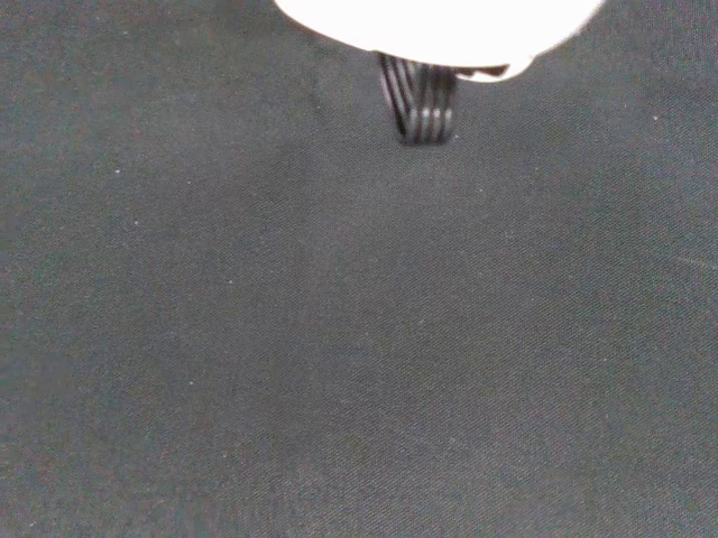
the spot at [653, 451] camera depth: 206 mm
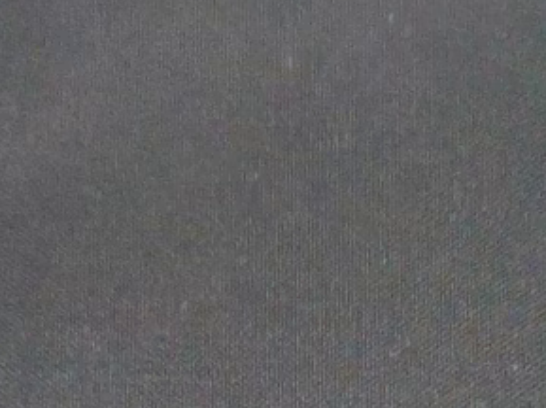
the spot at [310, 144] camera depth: 205 mm
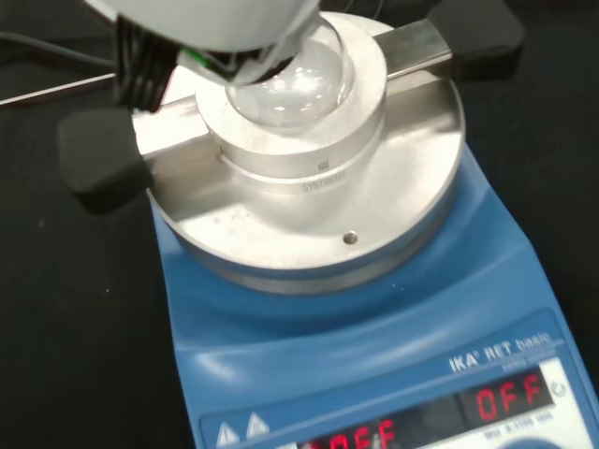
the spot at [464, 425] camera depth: 226 mm
